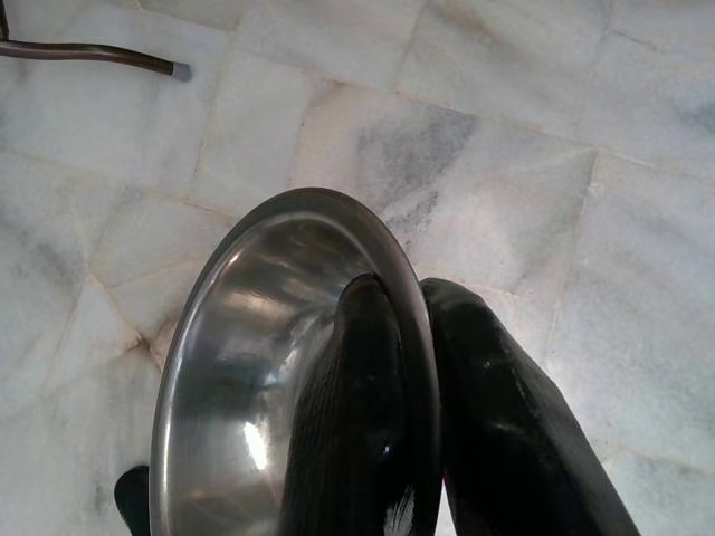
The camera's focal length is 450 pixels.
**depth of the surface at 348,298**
approx. 8.3 cm

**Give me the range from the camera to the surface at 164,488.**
approx. 14.7 cm

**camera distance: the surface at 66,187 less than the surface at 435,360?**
nope

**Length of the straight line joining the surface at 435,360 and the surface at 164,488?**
approx. 12.2 cm

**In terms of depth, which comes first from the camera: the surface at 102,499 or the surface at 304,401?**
the surface at 304,401

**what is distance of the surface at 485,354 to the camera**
approx. 6.5 cm

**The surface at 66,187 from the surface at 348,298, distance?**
approx. 80.6 cm

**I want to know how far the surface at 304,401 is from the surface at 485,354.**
approx. 2.8 cm

